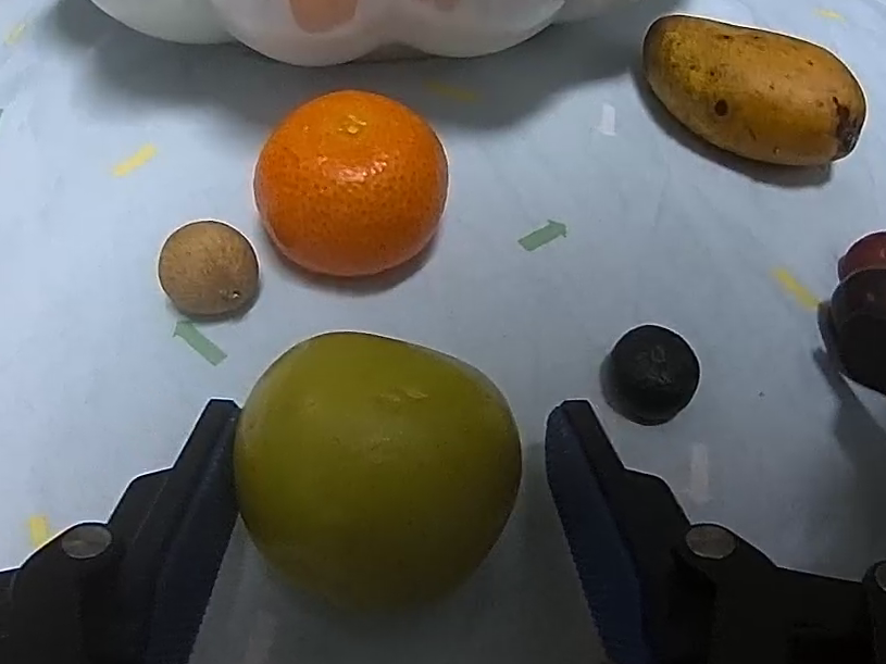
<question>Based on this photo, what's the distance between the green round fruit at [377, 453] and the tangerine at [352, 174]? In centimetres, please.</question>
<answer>Roughly 6.9 centimetres in a straight line.</answer>
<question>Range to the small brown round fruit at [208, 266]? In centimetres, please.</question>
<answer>The camera is 14.2 centimetres from the small brown round fruit at [208, 266].</answer>
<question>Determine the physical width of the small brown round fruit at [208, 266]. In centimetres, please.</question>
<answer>Something like 2.3 centimetres.</answer>
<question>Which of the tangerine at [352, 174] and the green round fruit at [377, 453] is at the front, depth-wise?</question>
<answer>The closer one is the green round fruit.</answer>
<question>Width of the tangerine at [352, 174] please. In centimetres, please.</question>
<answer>Something like 4.4 centimetres.</answer>
